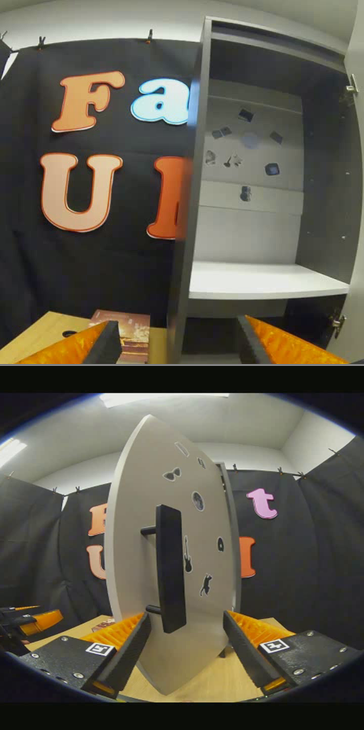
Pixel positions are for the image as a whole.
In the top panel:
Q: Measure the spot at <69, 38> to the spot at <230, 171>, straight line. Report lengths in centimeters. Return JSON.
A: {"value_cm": 110.5}
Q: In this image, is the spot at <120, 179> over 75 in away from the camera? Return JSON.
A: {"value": false}
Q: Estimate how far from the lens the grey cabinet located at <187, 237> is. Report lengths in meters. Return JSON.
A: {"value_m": 0.404}
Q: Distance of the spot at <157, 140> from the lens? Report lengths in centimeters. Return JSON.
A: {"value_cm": 93.9}
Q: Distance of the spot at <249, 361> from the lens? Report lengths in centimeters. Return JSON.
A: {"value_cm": 9.5}
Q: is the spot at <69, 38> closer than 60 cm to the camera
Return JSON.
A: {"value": false}
